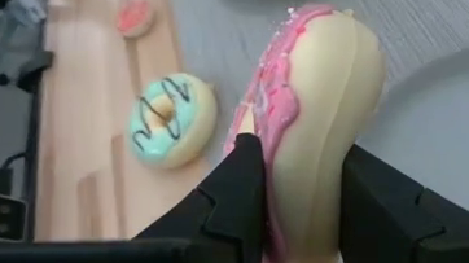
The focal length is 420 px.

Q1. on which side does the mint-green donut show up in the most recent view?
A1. left

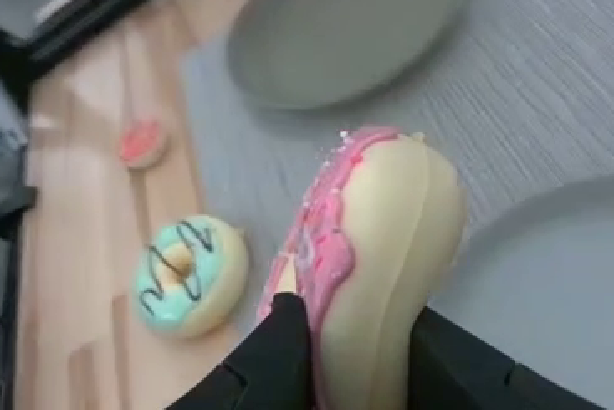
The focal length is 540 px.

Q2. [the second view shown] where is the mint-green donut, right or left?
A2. left

